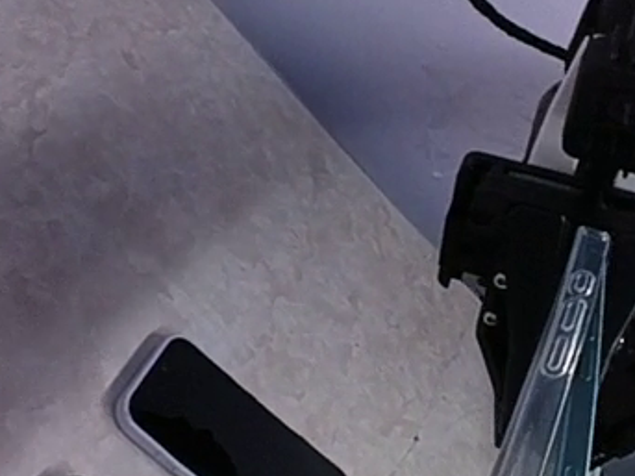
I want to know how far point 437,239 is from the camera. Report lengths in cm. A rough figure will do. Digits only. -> 77
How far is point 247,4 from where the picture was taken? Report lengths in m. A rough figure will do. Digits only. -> 0.73
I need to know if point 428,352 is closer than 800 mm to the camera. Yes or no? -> Yes.
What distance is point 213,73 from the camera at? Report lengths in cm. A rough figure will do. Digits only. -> 58
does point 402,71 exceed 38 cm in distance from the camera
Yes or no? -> Yes.
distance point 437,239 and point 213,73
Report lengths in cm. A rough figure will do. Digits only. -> 34
